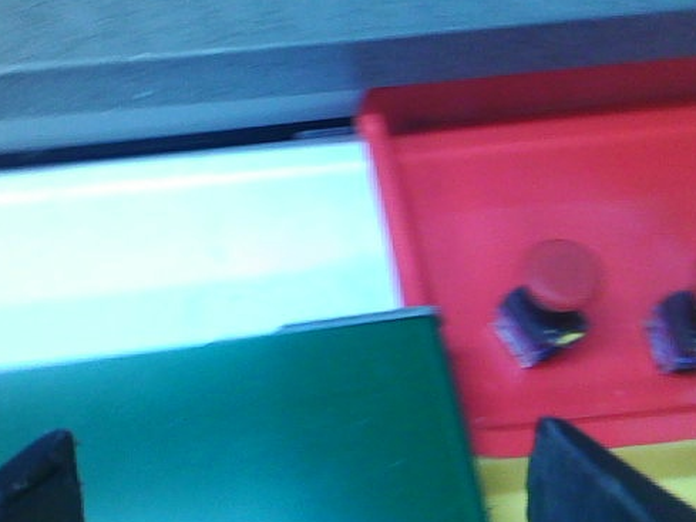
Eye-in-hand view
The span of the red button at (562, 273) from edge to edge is four centimetres.
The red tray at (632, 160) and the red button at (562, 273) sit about seventeen centimetres from each other.
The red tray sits forty-five centimetres from the camera.
